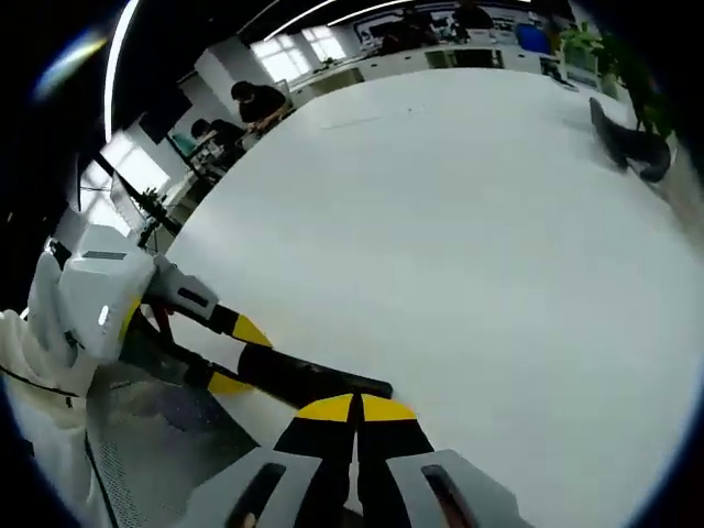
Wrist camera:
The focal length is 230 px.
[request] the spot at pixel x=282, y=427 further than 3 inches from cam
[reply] yes
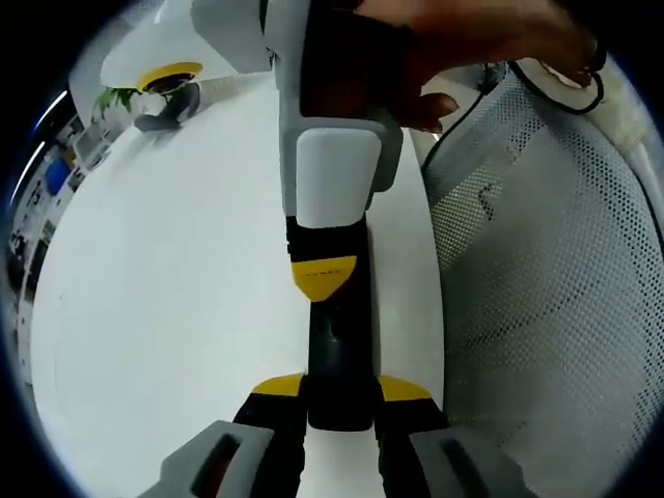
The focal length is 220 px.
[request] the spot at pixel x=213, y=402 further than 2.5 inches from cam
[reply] yes
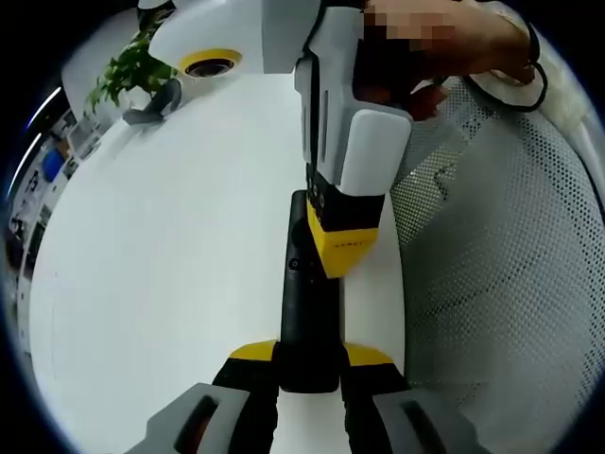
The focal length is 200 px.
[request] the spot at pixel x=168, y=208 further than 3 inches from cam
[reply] yes
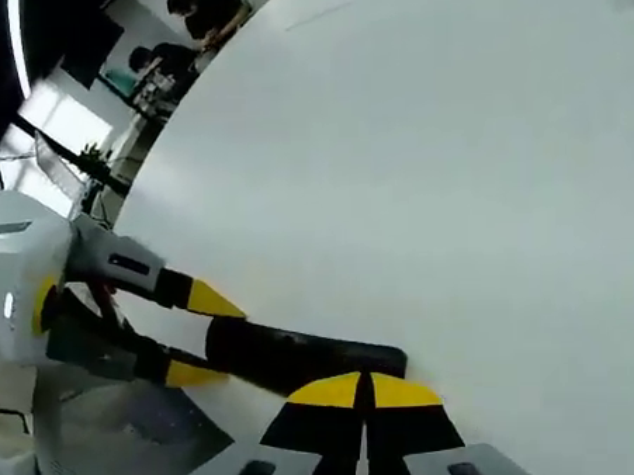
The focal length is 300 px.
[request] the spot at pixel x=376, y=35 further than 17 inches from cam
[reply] no
